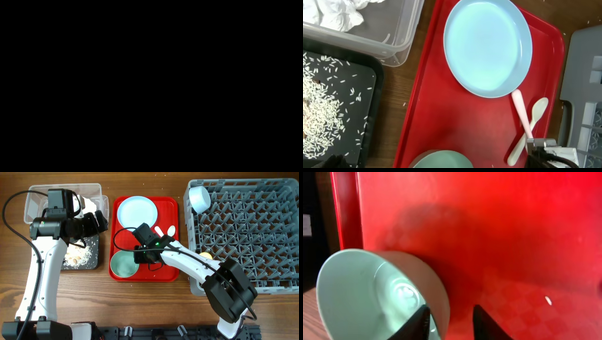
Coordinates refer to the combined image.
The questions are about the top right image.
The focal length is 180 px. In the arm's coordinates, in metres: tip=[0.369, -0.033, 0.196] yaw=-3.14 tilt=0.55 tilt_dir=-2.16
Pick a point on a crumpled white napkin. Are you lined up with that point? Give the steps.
Crumpled white napkin: at (335, 11)
Going straight down, the gripper lands at: (393, 118)
Error right in the picture ≈ -0.080 m
Error up in the picture ≈ 0.147 m
Picture right, in the arm's axes = (cos(yaw), sin(yaw)) = (cos(-3.14), sin(-3.14)) = (-1.000, -0.002)
Picture up, in the arm's axes = (-sin(yaw), cos(yaw)) = (0.002, -1.000)
Move = error right × picture right + error up × picture up = -0.080 × (-1.000, -0.002) + 0.147 × (0.002, -1.000) = (0.080, -0.147) m
Target = tip + move = (0.369, -0.033) + (0.080, -0.147) = (0.449, -0.180) m
Length of the move = √(0.080² + (-0.147)²) = 0.167 m
Lined up (within 0.02 m)? 0.167 ≥ 0.02, so no
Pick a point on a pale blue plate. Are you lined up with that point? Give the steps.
Pale blue plate: at (487, 44)
Going straight down, the gripper lands at: (393, 118)
Error right in the picture ≈ 0.168 m
Error up in the picture ≈ 0.133 m
Picture right, in the arm's axes = (cos(yaw), sin(yaw)) = (cos(-3.14), sin(-3.14)) = (-1.000, -0.002)
Picture up, in the arm's axes = (-sin(yaw), cos(yaw)) = (0.002, -1.000)
Move = error right × picture right + error up × picture up = 0.168 × (-1.000, -0.002) + 0.133 × (0.002, -1.000) = (-0.168, -0.133) m
Target = tip + move = (0.369, -0.033) + (-0.168, -0.133) = (0.201, -0.166) m
Length of the move = √((-0.168)² + (-0.133)²) = 0.214 m
Lined up (within 0.02 m)? 0.214 ≥ 0.02, so no
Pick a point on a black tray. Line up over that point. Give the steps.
Black tray: at (366, 71)
Going straight down, the gripper lands at: (393, 118)
Error right in the picture ≈ -0.042 m
Error up in the picture ≈ 0.072 m
Picture right, in the arm's axes = (cos(yaw), sin(yaw)) = (cos(-3.14), sin(-3.14)) = (-1.000, -0.002)
Picture up, in the arm's axes = (-sin(yaw), cos(yaw)) = (0.002, -1.000)
Move = error right × picture right + error up × picture up = -0.042 × (-1.000, -0.002) + 0.072 × (0.002, -1.000) = (0.042, -0.072) m
Target = tip + move = (0.369, -0.033) + (0.042, -0.072) = (0.411, -0.105) m
Length of the move = √(0.042² + (-0.072)²) = 0.083 m
Lined up before the move (within 0.02 m)? 0.083 ≥ 0.02, so no
